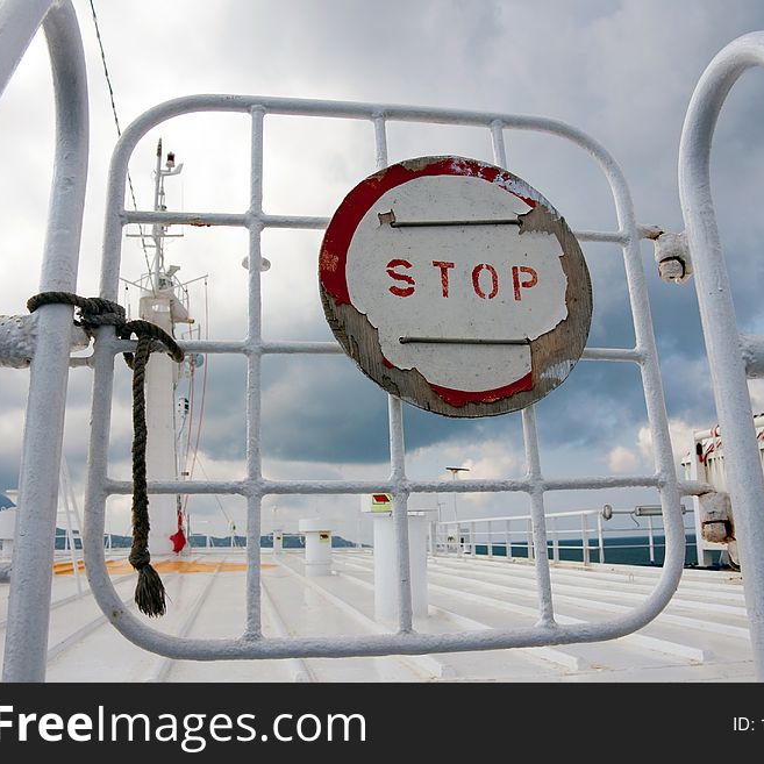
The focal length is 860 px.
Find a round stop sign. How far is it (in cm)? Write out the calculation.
Position in the image: (456, 287)
Edge pixels: (340, 206), (572, 366)
Size in pixels = √((572 − 340)² + (366 − 206)²) = 282 px
Physical size ≈ 41.5 cm
Distance = focal length × physical size ÷ size in pixels = 860 × 41.5 ÷ 282 = 126.6 cm
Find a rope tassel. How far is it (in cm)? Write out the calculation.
Position in the image: (137, 366)
Edge pixels: (109, 301), (158, 615)
Size in pixels = √((158 − 109)² + (615 − 301)²) = 318 px
Physical size ≈ 42.3 cm
Distance = focal length × physical size ÷ size in pixels = 860 × 42.3 ÷ 318 = 114.4 cm
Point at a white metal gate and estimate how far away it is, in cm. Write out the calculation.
Position in the image: (397, 426)
Edge pixels: (108, 226), (662, 607)
Size in pixels = √((662 − 108)² + (607 − 226)²) = 672 px
Physical size ≈ 94.8 cm
Distance = focal length × physical size ÷ size in pixels = 860 × 94.8 ÷ 672 = 121.3 cm
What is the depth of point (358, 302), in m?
1.226
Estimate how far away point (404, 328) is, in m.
1.228
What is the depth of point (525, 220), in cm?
130.7
